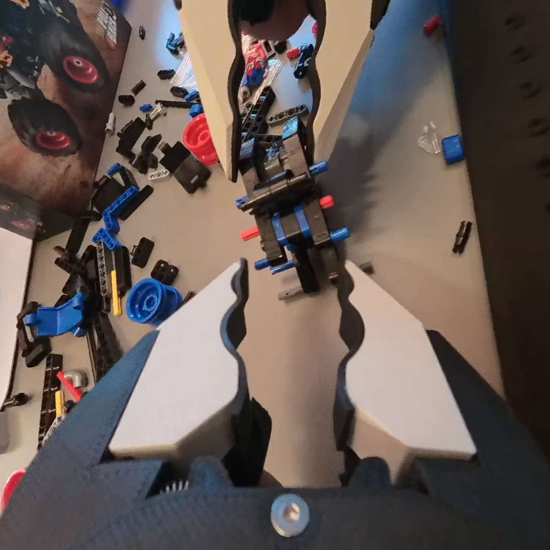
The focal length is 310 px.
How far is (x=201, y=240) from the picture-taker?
9.27 inches

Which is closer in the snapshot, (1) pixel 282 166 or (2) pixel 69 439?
(2) pixel 69 439

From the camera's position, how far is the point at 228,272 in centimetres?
12.3

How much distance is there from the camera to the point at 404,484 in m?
0.061

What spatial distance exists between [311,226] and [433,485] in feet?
0.370

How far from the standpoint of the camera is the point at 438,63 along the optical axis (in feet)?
0.649

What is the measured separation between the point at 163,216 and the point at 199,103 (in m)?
0.108

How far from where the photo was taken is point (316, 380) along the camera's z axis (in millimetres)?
162

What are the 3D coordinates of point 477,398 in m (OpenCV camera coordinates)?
(0.047, 0.029, 0.067)

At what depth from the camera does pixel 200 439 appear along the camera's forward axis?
0.208 feet

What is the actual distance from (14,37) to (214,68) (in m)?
0.257

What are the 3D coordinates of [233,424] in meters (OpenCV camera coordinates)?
(-0.009, 0.034, 0.069)

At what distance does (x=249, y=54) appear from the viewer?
27.9 cm

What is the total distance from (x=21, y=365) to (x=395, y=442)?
33.0 cm

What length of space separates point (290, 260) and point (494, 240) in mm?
97

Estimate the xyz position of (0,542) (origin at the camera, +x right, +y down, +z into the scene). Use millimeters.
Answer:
(-43, 42, 49)

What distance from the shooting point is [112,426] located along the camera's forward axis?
6.6 cm

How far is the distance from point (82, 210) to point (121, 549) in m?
0.324

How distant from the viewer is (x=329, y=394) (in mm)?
157
